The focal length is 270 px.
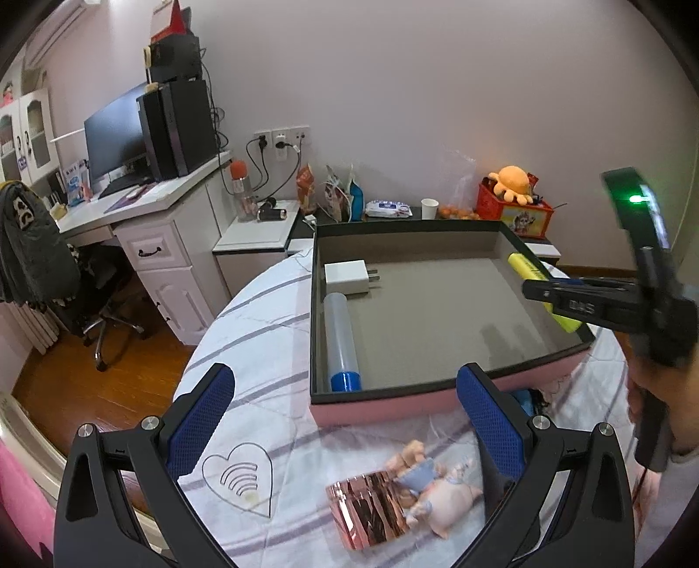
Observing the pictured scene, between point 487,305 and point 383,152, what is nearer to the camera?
point 487,305

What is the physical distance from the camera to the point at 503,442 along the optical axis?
0.064 meters

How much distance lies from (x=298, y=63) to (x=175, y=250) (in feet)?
2.817

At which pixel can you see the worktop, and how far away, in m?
(262, 315), 0.304 m

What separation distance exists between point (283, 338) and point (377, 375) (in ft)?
0.349

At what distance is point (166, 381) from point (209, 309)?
45.3 cm

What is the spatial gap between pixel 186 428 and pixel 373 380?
0.621 feet

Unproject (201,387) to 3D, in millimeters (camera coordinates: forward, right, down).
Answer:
(84, -52, 37)

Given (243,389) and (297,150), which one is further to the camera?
(297,150)

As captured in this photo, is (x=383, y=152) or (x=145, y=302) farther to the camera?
(x=145, y=302)

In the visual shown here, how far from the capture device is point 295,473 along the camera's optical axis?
172 mm

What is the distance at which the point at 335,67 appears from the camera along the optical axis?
2.621ft

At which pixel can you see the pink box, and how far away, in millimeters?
[437,400], 189 millimeters

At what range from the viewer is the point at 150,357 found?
3.499ft

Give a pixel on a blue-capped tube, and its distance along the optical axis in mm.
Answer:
(342, 337), 248 mm

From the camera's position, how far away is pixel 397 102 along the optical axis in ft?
2.903

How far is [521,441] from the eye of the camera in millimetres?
56

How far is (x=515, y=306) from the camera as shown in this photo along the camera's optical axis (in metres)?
0.292

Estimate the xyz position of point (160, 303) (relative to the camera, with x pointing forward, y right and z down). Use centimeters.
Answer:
(92.7, -75.1, 6.6)

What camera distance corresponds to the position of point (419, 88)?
2.741 feet

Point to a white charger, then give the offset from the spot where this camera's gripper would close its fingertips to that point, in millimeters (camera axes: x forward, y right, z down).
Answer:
[346, 277], offset (181, 4, -47)
